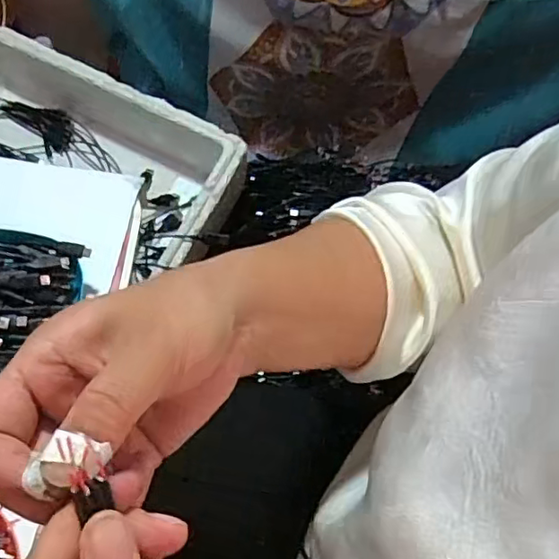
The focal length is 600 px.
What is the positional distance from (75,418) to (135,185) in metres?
0.351

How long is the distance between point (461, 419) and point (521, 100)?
30.65 inches

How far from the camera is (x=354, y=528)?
0.976 feet

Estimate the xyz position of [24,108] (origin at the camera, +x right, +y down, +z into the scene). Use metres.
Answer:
(-0.385, -0.258, 0.847)

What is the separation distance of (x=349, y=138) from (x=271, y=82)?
6.79 inches

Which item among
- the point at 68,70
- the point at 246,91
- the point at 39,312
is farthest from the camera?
the point at 246,91

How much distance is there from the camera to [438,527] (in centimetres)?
25.7

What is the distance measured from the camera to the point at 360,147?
3.280 feet

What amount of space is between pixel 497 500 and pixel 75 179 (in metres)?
0.408

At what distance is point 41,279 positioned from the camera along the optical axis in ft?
1.273

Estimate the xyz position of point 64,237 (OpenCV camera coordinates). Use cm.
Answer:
(-19.3, -3.8, 50.6)

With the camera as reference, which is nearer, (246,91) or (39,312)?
(39,312)

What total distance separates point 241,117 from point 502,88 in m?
0.366

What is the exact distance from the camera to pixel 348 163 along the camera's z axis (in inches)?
40.05

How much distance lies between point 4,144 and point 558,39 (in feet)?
2.472

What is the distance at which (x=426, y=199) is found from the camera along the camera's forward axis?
374 mm

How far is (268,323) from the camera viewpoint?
0.919 ft

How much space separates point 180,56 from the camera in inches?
31.27

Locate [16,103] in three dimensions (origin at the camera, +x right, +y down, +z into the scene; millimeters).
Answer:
(-397, -264, 845)

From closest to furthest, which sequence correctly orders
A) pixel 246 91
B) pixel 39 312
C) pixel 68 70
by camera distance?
pixel 39 312
pixel 68 70
pixel 246 91

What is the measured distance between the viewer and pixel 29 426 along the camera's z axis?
0.668ft
